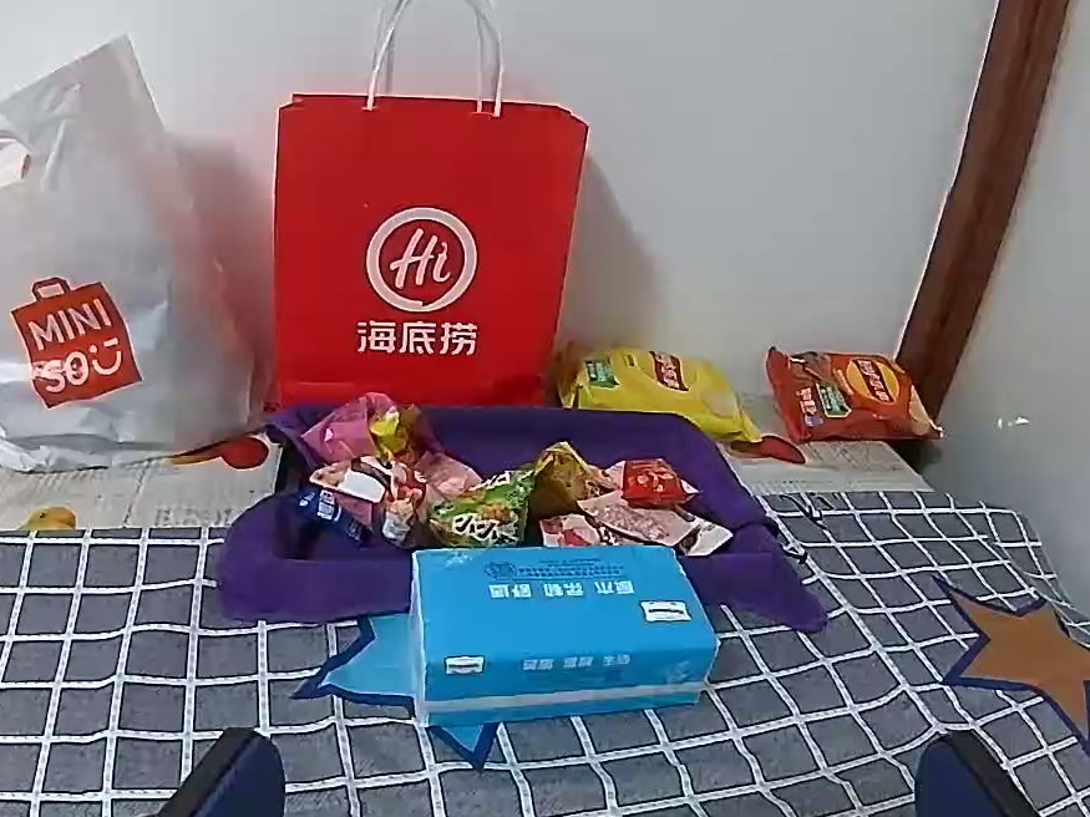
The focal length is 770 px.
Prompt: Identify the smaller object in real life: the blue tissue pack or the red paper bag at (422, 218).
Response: the blue tissue pack

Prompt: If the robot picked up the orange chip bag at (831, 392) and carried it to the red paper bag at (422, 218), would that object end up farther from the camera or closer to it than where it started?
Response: closer

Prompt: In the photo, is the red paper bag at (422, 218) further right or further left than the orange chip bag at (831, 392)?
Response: left

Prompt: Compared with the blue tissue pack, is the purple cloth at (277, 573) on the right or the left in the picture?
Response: left

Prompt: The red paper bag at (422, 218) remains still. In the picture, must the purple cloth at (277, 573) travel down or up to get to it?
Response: up

